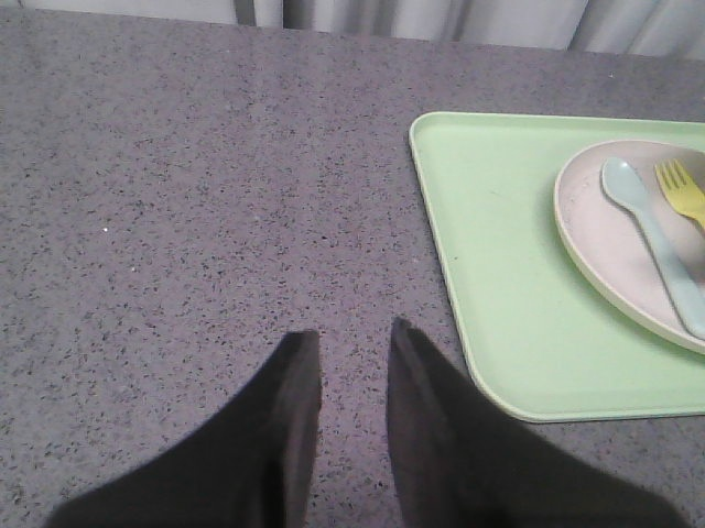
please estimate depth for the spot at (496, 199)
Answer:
0.409 metres.
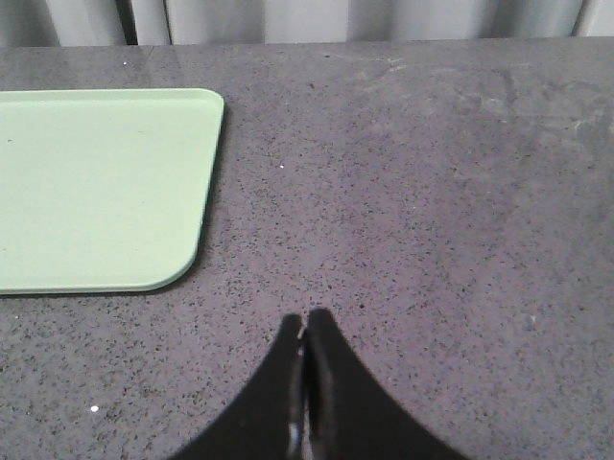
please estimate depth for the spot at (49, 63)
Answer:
0.583 metres.
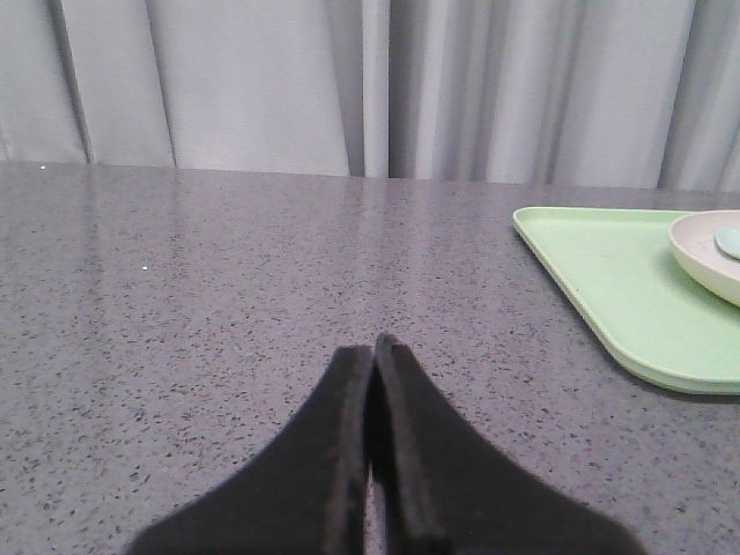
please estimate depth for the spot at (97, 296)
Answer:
0.345 metres.
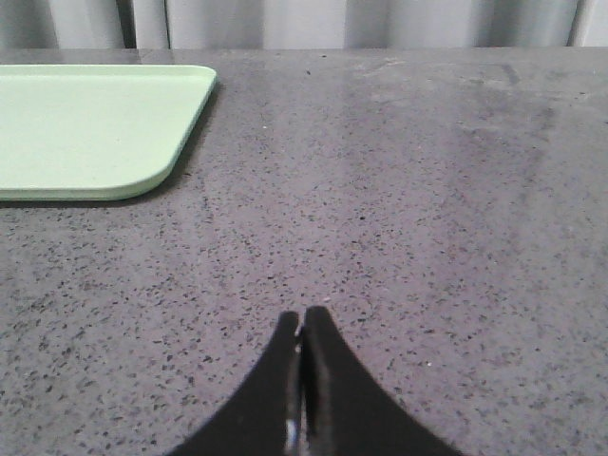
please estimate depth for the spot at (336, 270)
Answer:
0.229 metres.
